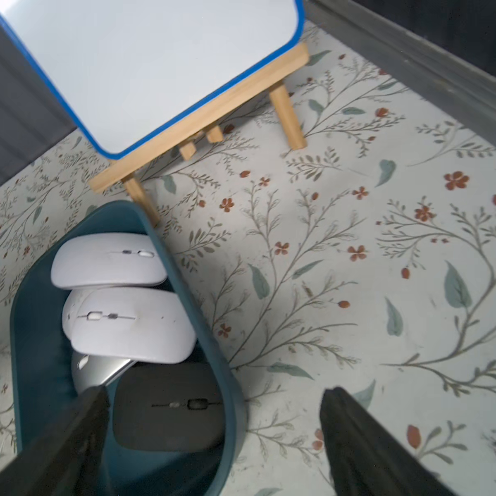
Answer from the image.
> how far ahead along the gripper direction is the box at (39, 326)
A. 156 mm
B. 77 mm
A.
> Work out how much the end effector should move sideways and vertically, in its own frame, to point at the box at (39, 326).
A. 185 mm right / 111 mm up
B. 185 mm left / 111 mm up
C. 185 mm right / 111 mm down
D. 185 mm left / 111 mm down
D.
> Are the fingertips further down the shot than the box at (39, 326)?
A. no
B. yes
B.
